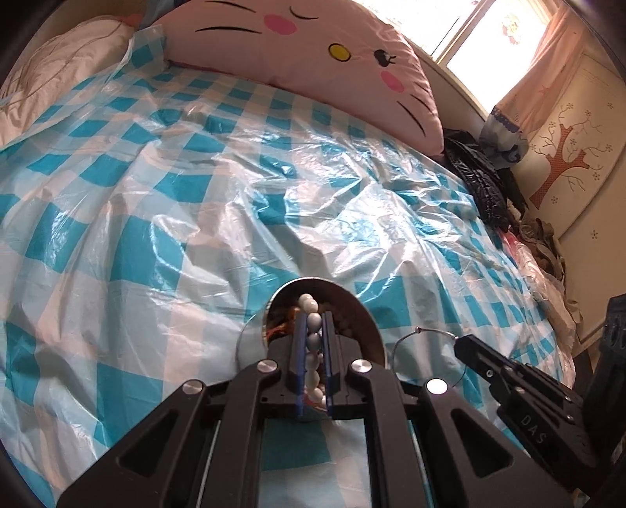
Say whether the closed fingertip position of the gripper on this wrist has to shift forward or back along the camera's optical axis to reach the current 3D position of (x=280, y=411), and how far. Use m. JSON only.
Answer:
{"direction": "back", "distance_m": 0.065}

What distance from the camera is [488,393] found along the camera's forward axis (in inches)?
8.62

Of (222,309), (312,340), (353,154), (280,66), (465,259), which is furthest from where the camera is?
(280,66)

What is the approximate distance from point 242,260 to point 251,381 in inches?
5.43

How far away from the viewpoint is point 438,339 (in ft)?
0.711

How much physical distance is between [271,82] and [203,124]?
35.2 centimetres

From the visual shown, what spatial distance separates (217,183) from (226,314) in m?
0.149

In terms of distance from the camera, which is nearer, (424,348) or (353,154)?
(424,348)

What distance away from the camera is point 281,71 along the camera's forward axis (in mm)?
521

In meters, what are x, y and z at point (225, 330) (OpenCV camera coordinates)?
(-0.062, 0.048, 0.156)

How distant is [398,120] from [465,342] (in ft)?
2.438

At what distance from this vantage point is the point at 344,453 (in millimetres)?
134

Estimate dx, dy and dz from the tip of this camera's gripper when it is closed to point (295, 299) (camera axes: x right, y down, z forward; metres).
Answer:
(-0.012, -0.009, 0.036)

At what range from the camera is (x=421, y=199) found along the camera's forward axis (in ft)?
1.690

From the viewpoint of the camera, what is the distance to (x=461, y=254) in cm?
40.9

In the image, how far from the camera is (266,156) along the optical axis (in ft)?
1.127

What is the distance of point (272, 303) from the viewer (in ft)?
0.470

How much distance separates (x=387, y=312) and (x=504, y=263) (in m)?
0.653

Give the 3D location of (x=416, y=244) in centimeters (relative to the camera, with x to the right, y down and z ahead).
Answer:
(13.4, -2.4, 29.7)

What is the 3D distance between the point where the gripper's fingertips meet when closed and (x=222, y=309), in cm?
7.4

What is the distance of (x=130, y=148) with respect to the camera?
0.707ft

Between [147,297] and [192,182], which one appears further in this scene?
[192,182]

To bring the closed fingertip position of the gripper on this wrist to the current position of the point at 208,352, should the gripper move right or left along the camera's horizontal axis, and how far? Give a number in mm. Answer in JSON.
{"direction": "left", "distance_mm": 68}

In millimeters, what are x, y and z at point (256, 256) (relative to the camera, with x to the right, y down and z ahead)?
(-51, -5, 207)

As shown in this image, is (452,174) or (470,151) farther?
(470,151)

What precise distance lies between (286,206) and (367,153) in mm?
390

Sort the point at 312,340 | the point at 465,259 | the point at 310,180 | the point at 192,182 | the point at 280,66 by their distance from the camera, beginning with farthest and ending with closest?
the point at 280,66, the point at 465,259, the point at 310,180, the point at 192,182, the point at 312,340
